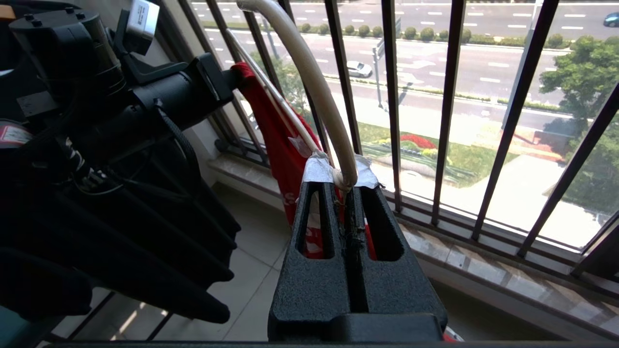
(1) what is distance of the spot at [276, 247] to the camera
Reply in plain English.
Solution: That's 154cm.
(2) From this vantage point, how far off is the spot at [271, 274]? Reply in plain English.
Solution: Its depth is about 147cm.
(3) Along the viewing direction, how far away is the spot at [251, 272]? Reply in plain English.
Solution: It's 150cm away.
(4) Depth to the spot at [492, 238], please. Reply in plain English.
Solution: Depth: 96cm.
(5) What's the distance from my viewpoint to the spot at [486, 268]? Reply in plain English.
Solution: That's 96cm.
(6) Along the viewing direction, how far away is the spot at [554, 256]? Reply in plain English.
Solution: The spot at [554, 256] sits about 87cm away.
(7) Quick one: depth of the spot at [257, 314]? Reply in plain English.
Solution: It's about 137cm away.
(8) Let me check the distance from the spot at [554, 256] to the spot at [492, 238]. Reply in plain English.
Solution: Best guess: 15cm.
